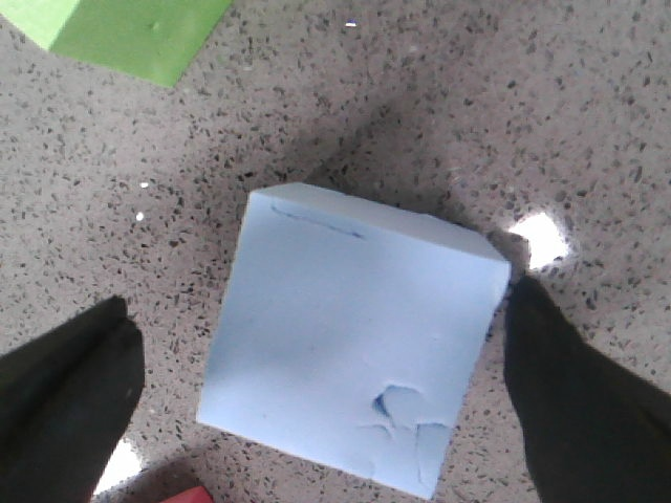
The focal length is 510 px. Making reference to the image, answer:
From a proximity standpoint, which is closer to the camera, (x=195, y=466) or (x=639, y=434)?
(x=639, y=434)

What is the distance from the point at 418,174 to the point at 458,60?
38 millimetres

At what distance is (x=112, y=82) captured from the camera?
183 mm

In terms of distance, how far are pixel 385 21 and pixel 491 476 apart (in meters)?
0.156

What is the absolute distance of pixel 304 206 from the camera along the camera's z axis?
11.6 centimetres

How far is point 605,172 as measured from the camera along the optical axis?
0.161m

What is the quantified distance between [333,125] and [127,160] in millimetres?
76

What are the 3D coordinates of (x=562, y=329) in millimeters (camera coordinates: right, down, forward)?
(39, 17, 89)

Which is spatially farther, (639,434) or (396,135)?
(396,135)

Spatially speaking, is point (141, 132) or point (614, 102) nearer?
point (614, 102)

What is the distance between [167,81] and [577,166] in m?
0.136

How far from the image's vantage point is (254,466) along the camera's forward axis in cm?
19.0

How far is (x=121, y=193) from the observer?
186mm

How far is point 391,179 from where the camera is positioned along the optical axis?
171 mm

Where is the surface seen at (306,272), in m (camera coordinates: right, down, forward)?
(-0.007, 0.010, 0.117)

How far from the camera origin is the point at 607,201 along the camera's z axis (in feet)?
0.530

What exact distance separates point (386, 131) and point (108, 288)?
0.116 m

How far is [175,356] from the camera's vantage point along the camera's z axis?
0.623ft

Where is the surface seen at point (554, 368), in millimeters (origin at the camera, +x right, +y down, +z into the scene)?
(37, 24, 88)

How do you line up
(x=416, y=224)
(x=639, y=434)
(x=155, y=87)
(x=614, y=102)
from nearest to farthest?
1. (x=639, y=434)
2. (x=416, y=224)
3. (x=614, y=102)
4. (x=155, y=87)

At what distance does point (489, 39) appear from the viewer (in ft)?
0.531

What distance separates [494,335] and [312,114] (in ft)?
0.313

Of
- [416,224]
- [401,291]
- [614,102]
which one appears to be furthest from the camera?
[614,102]
